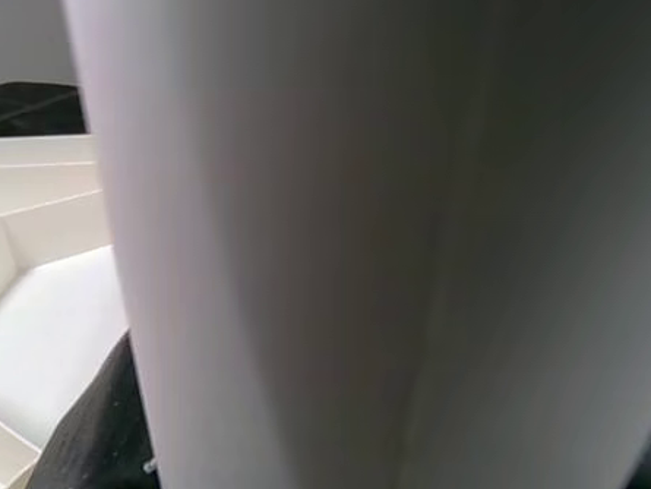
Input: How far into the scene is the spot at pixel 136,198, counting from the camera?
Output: Approx. 5.2 cm.
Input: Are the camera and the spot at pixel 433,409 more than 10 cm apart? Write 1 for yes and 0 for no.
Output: 0
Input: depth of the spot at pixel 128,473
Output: Approx. 5.9 cm.
